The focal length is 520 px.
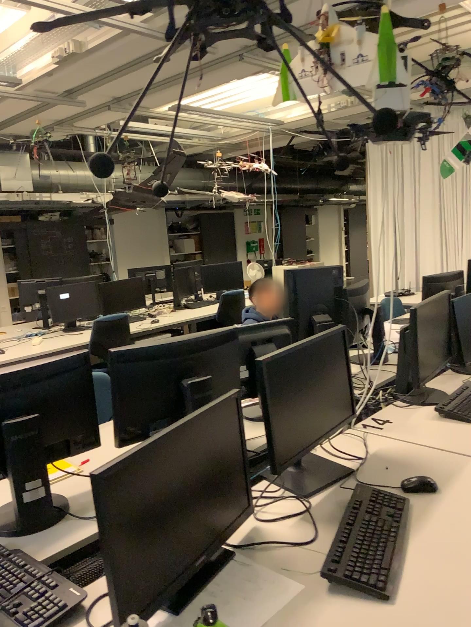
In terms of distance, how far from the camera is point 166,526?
122 cm

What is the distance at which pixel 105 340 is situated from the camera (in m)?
4.54

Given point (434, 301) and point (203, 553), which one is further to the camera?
point (434, 301)

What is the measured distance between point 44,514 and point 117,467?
2.34 ft

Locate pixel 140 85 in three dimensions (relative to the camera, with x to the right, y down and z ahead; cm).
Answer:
(-76, -177, 417)

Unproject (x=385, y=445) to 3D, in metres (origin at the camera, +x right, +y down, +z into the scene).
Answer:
(0.57, 0.53, 1.98)

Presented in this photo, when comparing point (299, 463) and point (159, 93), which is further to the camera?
point (159, 93)

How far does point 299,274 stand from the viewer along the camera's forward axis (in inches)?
109

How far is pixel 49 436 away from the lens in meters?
1.70

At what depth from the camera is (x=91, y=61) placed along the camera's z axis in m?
3.64

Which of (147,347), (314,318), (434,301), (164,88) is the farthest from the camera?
(164,88)

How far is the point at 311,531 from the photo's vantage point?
147 centimetres

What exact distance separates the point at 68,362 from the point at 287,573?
0.95 meters

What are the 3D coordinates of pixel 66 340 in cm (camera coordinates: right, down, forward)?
(-149, 30, 461)

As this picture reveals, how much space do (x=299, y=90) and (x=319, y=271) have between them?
1374mm

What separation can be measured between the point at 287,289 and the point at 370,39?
142 cm

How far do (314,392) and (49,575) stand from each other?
0.96 m

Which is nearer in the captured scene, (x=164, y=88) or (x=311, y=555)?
(x=311, y=555)

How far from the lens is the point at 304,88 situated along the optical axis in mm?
1570

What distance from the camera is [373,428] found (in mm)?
2160

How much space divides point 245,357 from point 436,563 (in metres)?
1.25

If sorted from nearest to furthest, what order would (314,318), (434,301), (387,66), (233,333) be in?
1. (387,66)
2. (233,333)
3. (434,301)
4. (314,318)

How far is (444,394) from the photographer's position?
2449mm
